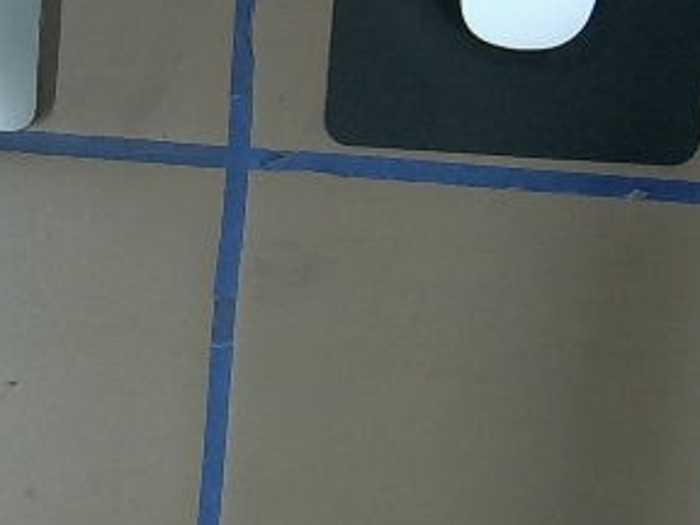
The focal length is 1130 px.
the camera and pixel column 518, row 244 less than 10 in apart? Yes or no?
No.
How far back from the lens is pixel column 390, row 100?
Approx. 19.6 in.
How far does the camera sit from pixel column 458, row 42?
Approx. 19.5 in.
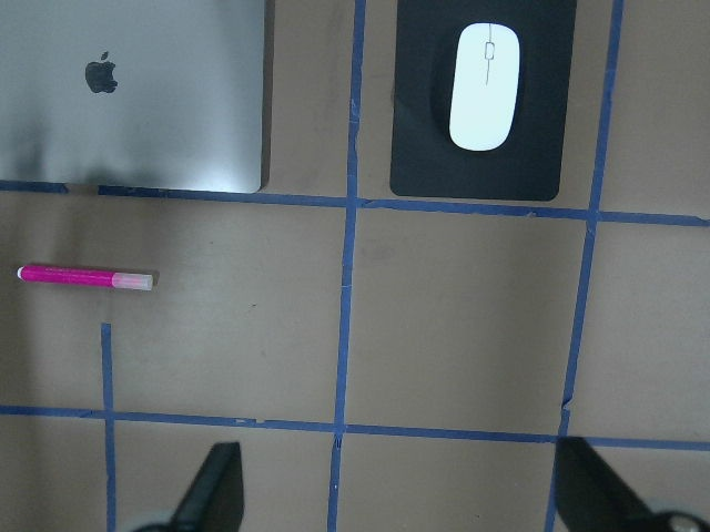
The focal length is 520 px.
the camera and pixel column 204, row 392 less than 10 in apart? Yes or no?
No.
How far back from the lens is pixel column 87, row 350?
Approx. 21.3 in.
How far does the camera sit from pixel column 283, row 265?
Approx. 20.6 in.
